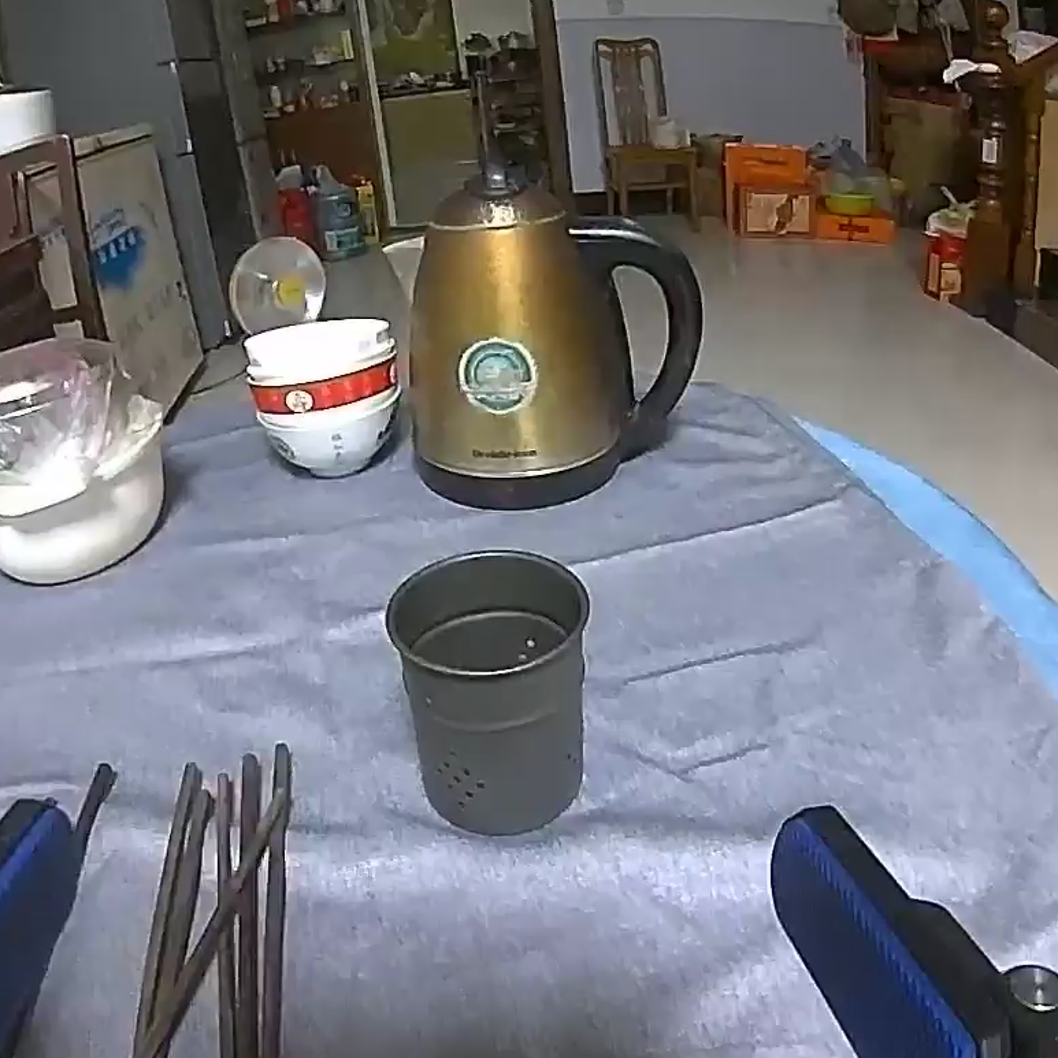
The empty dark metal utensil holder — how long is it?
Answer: The longest side of the empty dark metal utensil holder is approximately 4.9 inches.
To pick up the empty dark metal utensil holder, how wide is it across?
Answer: The empty dark metal utensil holder is approximately 2.8 inches in width.
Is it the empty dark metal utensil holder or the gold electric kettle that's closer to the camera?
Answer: Between the empty dark metal utensil holder and the gold electric kettle, the one more in the foreground is the empty dark metal utensil holder.
